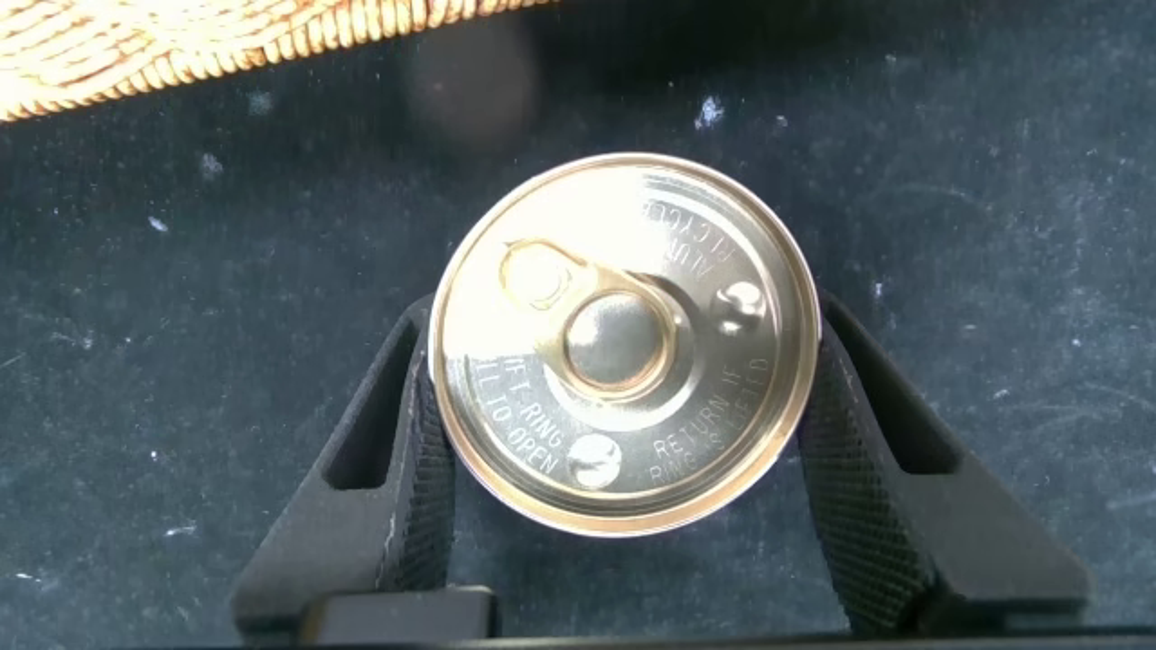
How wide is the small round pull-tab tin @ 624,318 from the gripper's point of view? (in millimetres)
Around 67 mm, I'd say.
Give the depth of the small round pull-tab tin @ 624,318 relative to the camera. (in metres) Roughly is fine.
The depth is 0.10 m.
